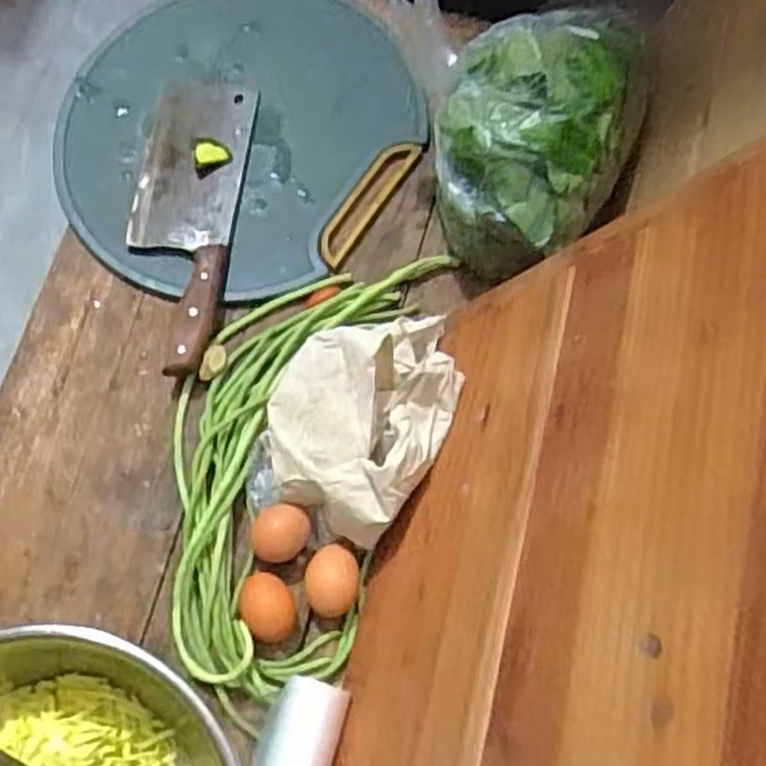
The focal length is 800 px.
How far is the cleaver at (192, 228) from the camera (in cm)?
70.9
